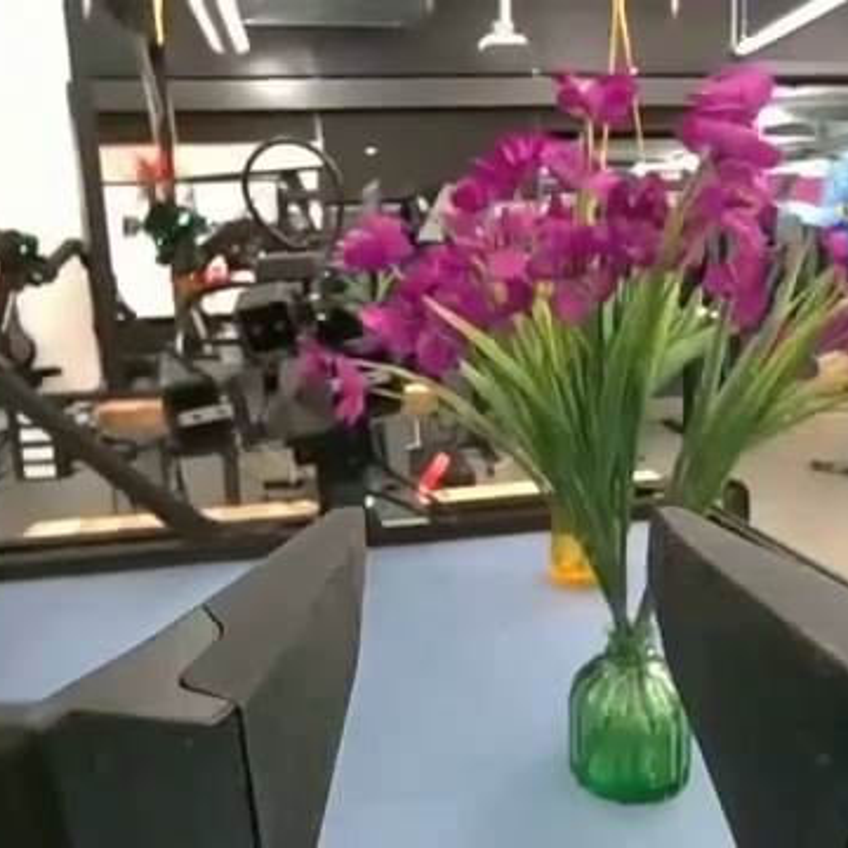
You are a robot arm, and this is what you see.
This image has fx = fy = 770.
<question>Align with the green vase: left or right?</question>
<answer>right</answer>
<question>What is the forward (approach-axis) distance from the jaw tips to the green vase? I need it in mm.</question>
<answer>~202 mm</answer>
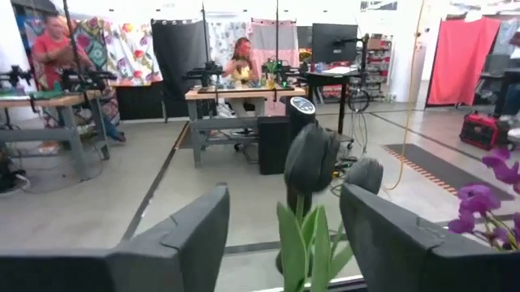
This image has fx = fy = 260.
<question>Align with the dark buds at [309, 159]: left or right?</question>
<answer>right</answer>
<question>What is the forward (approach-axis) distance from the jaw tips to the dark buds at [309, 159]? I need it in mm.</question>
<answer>~57 mm</answer>
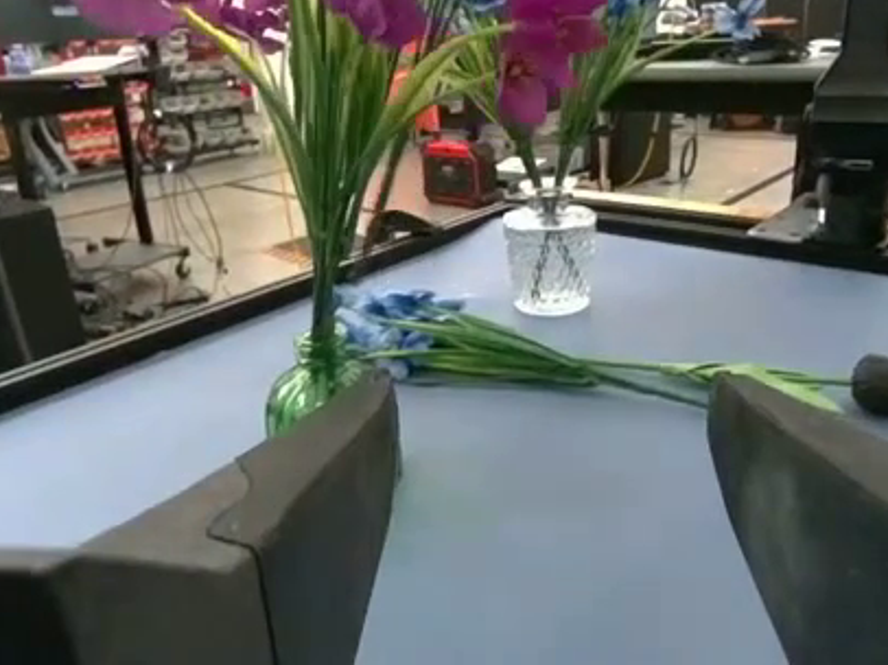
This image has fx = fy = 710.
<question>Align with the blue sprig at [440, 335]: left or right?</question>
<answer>left</answer>
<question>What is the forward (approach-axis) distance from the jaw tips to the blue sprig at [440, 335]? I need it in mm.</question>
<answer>~331 mm</answer>
